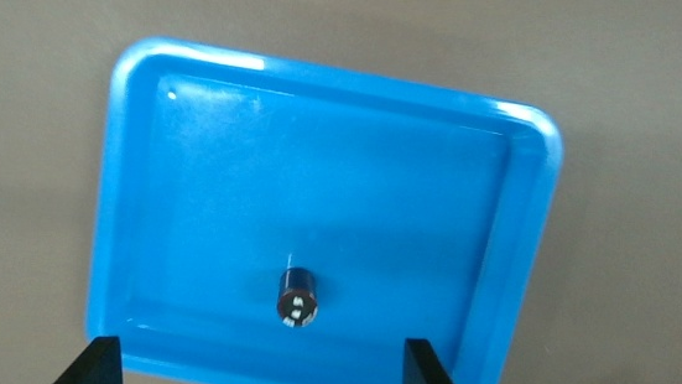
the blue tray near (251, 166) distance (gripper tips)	0.23 metres
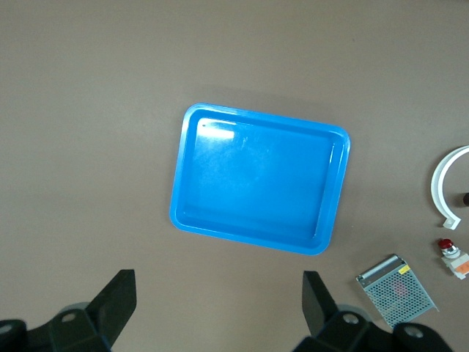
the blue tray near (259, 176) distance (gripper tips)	0.44 metres
